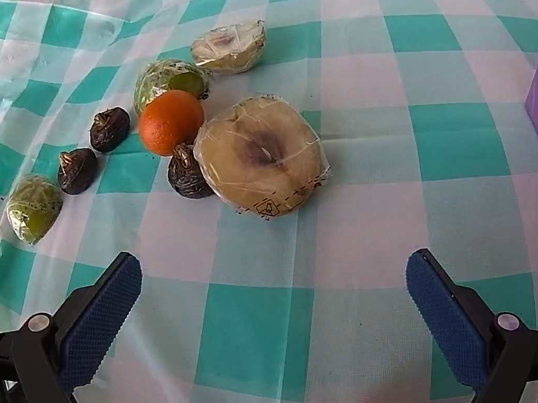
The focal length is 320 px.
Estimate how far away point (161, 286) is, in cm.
16.5
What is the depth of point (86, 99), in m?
0.30
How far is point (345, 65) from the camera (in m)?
0.22
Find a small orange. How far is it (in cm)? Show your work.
Pixel: (173, 117)
Edges: (141, 140), (200, 102)
Size in pixels = √((200 - 141)² + (140 - 102)²) = 70 px
Actual size ≈ 4.5 cm
Depth = focal length · actual size / size in pixels = 320 · 4.5 / 70 = 20.6 cm
